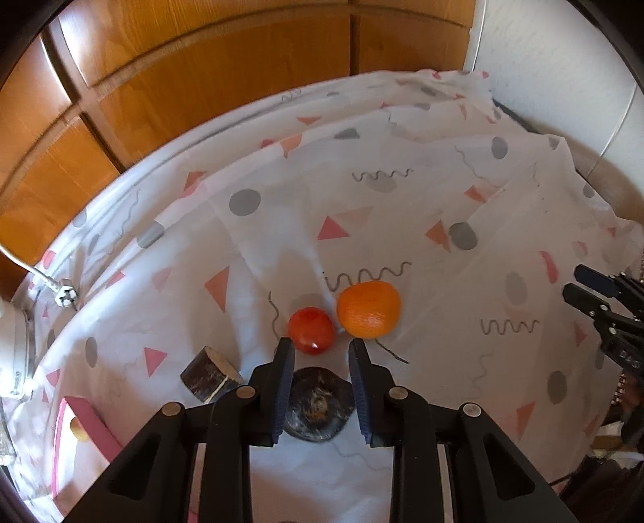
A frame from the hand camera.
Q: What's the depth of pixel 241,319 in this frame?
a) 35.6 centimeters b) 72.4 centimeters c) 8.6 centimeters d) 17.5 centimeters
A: d) 17.5 centimeters
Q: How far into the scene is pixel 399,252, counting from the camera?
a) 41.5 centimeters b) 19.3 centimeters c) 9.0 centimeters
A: b) 19.3 centimeters
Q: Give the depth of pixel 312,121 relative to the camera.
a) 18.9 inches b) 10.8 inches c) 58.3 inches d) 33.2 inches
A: b) 10.8 inches
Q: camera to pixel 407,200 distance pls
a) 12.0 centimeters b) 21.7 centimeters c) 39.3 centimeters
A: b) 21.7 centimeters
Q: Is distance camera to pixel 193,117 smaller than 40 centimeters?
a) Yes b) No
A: a) Yes
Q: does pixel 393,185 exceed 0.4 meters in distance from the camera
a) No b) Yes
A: a) No
